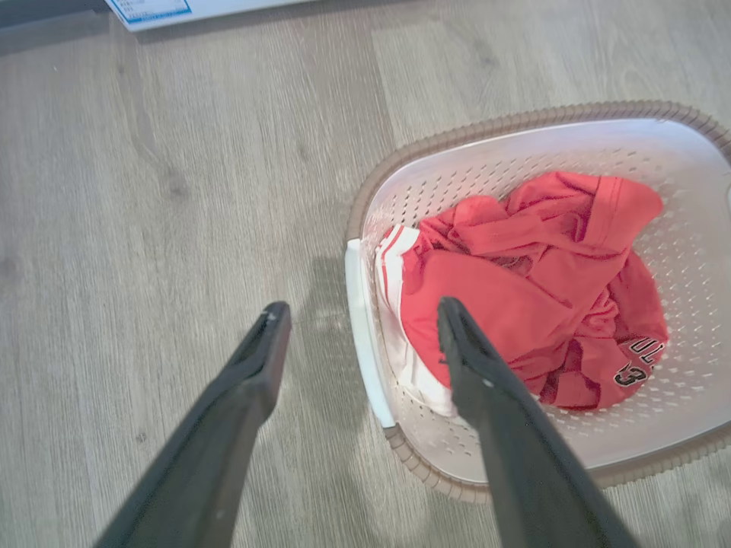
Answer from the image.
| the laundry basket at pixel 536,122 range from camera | 0.248 meters |
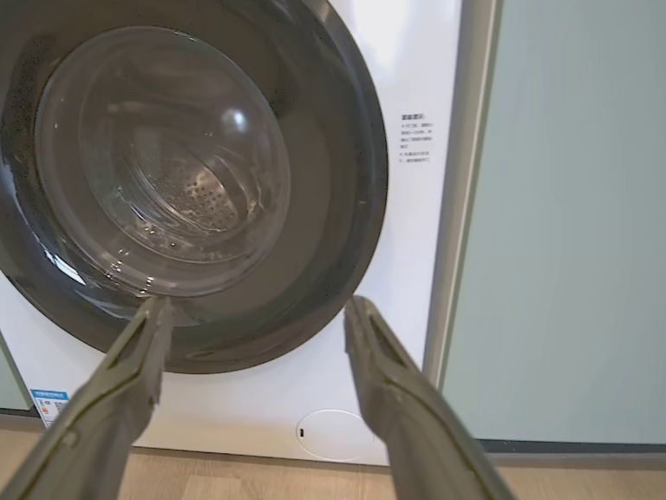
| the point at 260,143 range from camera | 0.457 meters |
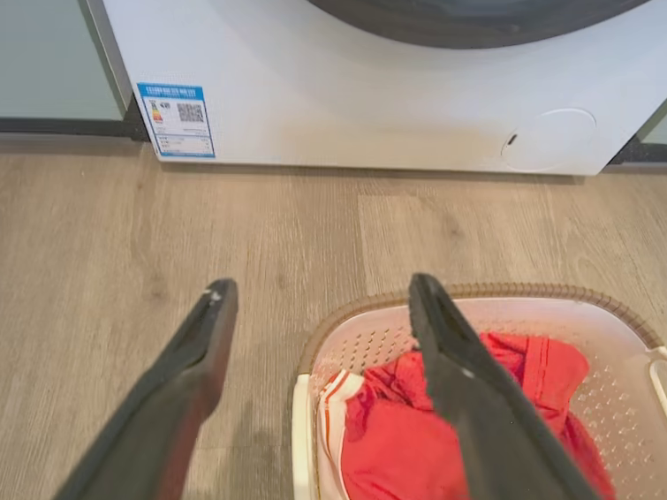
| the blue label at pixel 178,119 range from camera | 0.487 meters |
